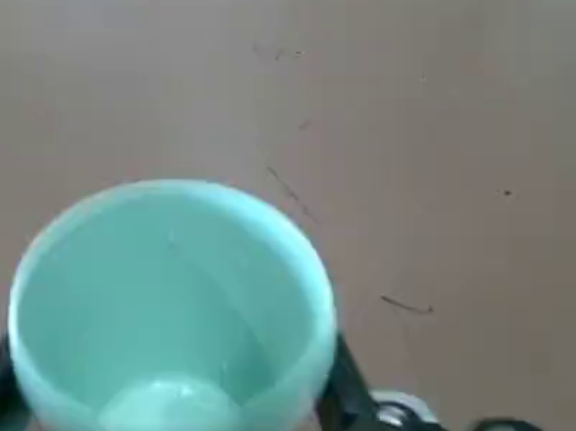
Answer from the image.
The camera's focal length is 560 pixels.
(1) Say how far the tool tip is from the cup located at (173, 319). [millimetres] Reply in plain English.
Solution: From the end effector fingertips to the cup located at (173, 319) it is 7mm.
